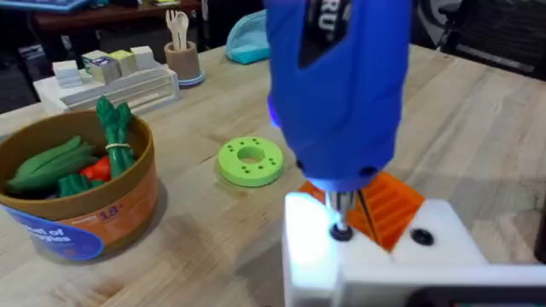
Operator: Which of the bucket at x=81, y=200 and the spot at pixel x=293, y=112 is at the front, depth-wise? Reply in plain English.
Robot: The nearer one is the spot at pixel x=293, y=112.
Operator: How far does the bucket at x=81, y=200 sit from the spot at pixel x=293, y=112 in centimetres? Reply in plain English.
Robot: roughly 20.6 cm
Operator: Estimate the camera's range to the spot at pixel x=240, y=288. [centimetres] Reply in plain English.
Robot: It's roughly 29.4 cm from the lens.
